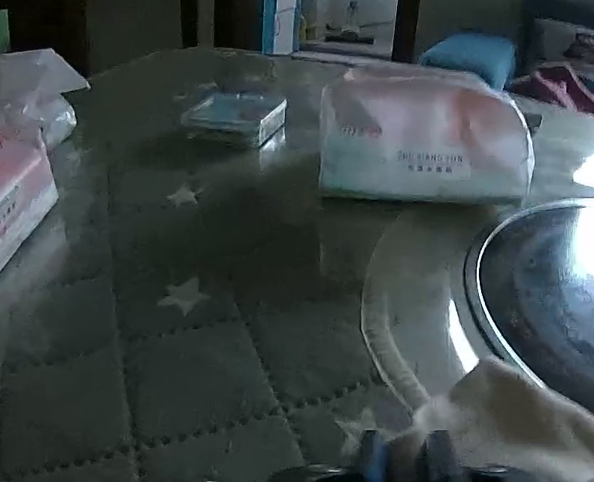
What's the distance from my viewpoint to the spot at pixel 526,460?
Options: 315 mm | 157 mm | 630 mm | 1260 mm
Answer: 157 mm
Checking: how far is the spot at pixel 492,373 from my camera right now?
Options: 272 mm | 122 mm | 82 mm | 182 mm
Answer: 182 mm
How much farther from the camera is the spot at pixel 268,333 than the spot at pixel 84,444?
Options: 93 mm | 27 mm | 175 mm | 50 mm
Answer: 50 mm
